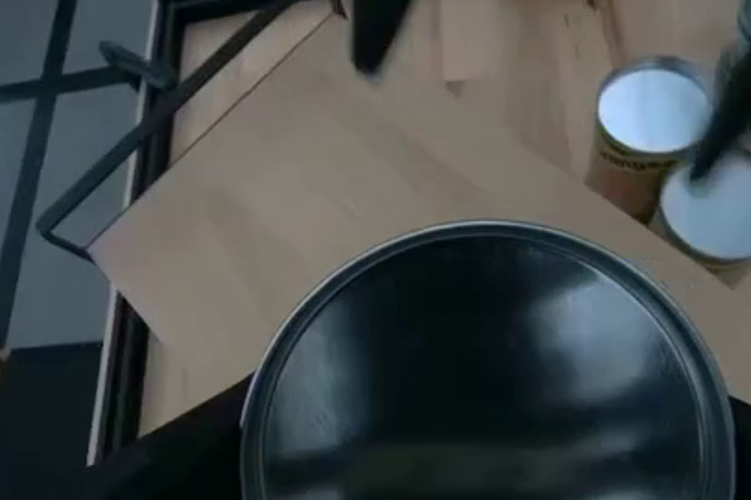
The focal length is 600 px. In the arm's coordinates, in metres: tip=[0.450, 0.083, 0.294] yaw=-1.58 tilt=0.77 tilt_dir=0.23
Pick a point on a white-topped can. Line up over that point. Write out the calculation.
White-topped can: at (726, 214)
Where the gripper would land: (483, 405)
Error right in the picture ≈ 0.105 m
Error up in the picture ≈ 0.138 m
Picture right, in the arm's axes = (cos(yaw), sin(yaw)) = (cos(-1.58), sin(-1.58)) = (-0.009, -1.000)
Picture up, in the arm's axes = (-sin(yaw), cos(yaw)) = (1.000, -0.009)
Move = error right · picture right + error up · picture up = 0.105 · (-0.009, -1.000) + 0.138 · (1.000, -0.009) = (0.137, -0.106) m
Goal = tip + move = (0.450, 0.083) + (0.137, -0.106) = (0.587, -0.023) m
Length of the move = √(0.137² + (-0.106)²) = 0.173 m
Already lined up (within 0.02 m)? 0.173 ≥ 0.02, so no
